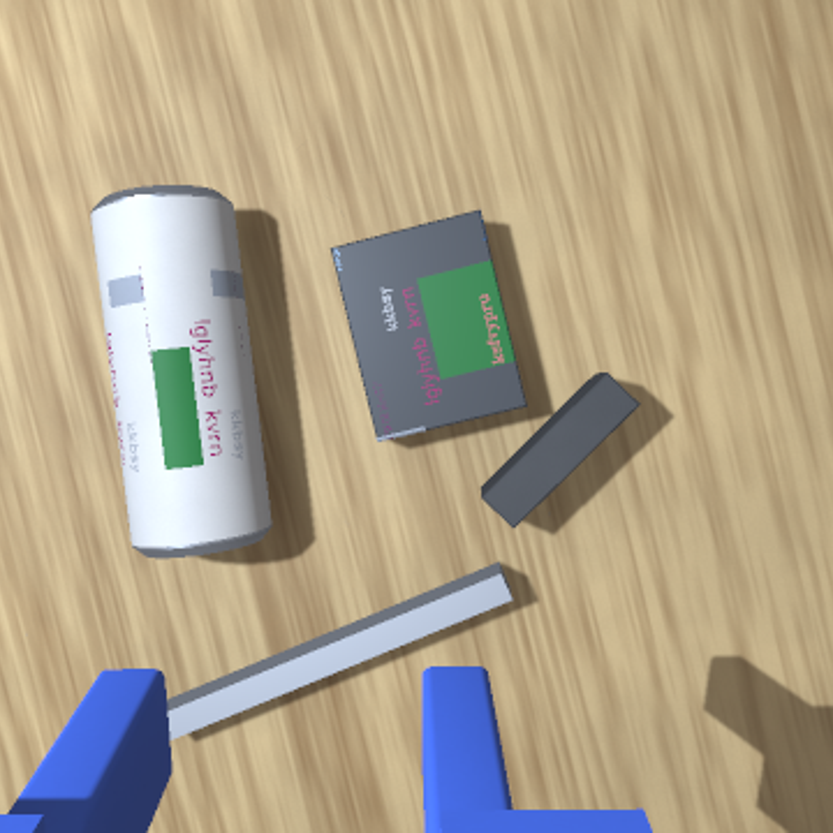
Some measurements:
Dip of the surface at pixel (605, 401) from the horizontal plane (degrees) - 1°
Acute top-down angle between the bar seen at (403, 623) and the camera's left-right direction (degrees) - 24°
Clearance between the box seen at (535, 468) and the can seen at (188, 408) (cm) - 8.2 centimeters
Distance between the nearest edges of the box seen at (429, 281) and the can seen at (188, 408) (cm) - 3.5 centimeters
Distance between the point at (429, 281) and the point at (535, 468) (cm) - 8.1 centimeters
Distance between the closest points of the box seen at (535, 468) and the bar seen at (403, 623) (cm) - 1.9 centimeters
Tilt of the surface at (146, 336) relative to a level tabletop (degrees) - 7°
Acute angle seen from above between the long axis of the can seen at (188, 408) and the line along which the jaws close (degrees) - 84°
